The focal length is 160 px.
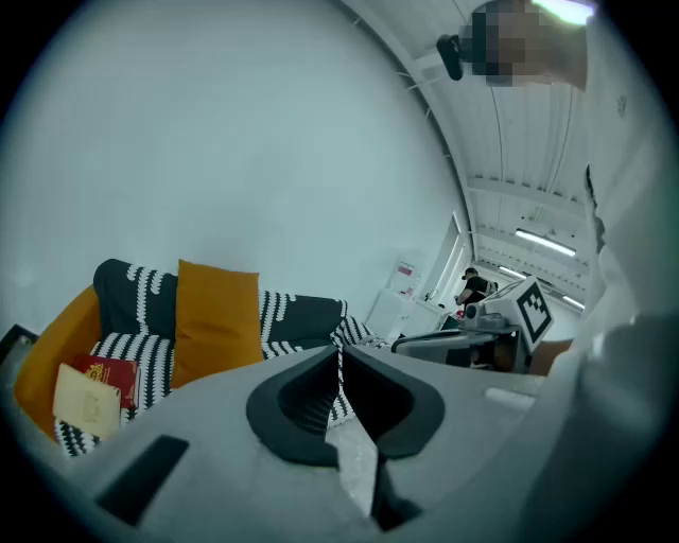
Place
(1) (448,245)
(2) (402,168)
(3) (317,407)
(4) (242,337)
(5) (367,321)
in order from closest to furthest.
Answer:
1. (3) (317,407)
2. (4) (242,337)
3. (2) (402,168)
4. (5) (367,321)
5. (1) (448,245)

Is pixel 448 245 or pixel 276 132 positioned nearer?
pixel 276 132

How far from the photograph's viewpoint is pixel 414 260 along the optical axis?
155.2 cm

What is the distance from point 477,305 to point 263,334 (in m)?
0.989

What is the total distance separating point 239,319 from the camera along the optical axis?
1.992 feet

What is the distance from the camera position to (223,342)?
51.8cm

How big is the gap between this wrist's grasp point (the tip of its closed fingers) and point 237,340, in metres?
0.668

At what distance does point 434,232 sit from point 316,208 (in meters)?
1.857

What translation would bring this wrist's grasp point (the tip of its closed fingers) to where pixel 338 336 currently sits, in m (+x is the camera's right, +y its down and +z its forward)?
(-0.017, 0.491, 1.121)

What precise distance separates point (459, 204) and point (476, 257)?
4.011 meters

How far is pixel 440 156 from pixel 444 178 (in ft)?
1.037

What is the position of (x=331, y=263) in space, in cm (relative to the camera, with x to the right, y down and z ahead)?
(-6.1, -4.1, 114.0)

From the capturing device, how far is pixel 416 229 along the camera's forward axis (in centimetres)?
172.1

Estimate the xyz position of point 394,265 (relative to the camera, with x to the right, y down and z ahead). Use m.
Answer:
(0.575, -0.038, 1.657)

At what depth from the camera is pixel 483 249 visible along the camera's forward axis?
448.5 cm

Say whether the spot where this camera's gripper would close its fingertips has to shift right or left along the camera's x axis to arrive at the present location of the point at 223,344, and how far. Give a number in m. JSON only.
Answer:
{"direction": "left", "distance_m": 0.466}

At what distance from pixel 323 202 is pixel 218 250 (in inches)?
25.37

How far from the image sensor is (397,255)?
163.1 centimetres

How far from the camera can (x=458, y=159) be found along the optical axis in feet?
5.223

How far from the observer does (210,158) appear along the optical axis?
50.7 centimetres

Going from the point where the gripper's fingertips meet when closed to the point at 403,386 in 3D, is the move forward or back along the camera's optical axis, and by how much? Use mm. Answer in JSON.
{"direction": "back", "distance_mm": 56}

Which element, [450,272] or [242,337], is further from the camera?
[450,272]

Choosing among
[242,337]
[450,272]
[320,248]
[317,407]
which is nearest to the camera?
[317,407]

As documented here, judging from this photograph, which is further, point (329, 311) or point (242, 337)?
point (329, 311)

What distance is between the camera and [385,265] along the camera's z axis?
1564 mm

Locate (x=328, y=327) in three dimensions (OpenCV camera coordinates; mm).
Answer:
(-90, 447, 1189)

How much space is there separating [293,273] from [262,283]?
19.7cm
